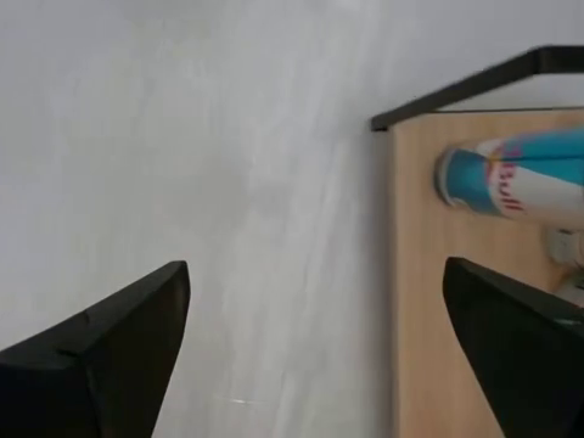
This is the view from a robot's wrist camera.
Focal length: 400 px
Distance of the surface at [273, 239] from the lens? approximately 32.7 cm
Camera distance of the surface at [475, 150]? approximately 25.8 cm
In the actual world, the surface at [273, 239] is how far from the surface at [453, 23]? approximately 23.5 cm
Depth check: which is nearer the camera, the surface at [544, 351] or the surface at [332, 208]? the surface at [544, 351]
I'm trying to tell which is farther from the camera, the surface at [506, 66] or the surface at [453, 23]. the surface at [453, 23]
the depth at the surface at [226, 208]? approximately 31.8 cm
Estimate the distance that separates the surface at [226, 208] and the surface at [506, 66]. approximately 21.3 cm
